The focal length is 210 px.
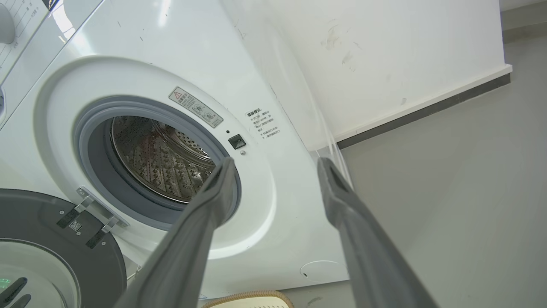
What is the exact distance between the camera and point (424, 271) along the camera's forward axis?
47.1cm

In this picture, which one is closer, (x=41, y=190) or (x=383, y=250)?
(x=383, y=250)

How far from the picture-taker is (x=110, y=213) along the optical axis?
50.3 centimetres

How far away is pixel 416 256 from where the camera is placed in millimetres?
507

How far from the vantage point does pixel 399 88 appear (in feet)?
2.670

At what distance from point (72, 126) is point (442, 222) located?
0.857 meters

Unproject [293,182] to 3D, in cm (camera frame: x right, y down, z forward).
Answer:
(3.7, 5.2, 35.9)

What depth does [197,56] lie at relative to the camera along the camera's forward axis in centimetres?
26.2

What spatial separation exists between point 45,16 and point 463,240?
87.8 centimetres

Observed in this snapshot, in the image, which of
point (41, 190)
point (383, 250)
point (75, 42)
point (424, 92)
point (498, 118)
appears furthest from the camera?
point (424, 92)

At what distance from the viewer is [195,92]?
1.009ft

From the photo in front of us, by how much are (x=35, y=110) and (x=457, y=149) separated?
1073mm

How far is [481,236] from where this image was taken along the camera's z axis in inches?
18.14

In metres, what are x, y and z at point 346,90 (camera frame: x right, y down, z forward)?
(0.303, -0.255, 0.858)

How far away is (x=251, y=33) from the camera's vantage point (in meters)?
0.291

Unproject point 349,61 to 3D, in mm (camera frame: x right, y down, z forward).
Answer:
(296, -346, 799)

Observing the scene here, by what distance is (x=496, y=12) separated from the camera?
2.104ft

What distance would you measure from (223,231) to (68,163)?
36.2 centimetres

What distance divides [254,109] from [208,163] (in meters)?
0.644

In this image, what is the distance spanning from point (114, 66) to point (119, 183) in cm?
31.5

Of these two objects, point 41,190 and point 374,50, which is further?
point 374,50

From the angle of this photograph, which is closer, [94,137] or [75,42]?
[75,42]

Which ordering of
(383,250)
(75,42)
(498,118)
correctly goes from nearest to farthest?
1. (383,250)
2. (75,42)
3. (498,118)
